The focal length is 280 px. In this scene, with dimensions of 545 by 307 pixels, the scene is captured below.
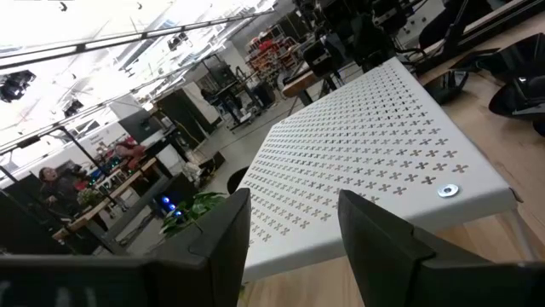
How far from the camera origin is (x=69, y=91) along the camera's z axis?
387.9 cm

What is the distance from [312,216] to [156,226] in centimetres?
343.4

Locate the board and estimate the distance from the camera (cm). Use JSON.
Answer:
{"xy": [375, 145], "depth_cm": 24.5}

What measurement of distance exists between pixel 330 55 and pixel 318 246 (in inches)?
17.59

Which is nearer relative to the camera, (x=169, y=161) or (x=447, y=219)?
(x=447, y=219)

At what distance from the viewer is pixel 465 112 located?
1.387 feet

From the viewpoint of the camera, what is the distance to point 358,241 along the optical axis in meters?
0.087

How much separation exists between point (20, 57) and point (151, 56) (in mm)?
2082

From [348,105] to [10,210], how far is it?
389.6 centimetres

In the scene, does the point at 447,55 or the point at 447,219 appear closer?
the point at 447,219

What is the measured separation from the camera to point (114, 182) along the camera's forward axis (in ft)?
10.302

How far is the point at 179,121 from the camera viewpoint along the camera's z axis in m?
4.202

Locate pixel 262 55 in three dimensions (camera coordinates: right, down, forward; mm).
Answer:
(-193, -1633, 4486)

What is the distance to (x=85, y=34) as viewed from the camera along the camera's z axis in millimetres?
3139

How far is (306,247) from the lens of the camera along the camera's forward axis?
8.01 inches

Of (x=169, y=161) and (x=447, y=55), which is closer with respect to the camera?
(x=447, y=55)

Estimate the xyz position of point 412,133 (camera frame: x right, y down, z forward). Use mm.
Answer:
(112, -18, 223)

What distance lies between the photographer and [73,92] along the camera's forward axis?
12.798 ft
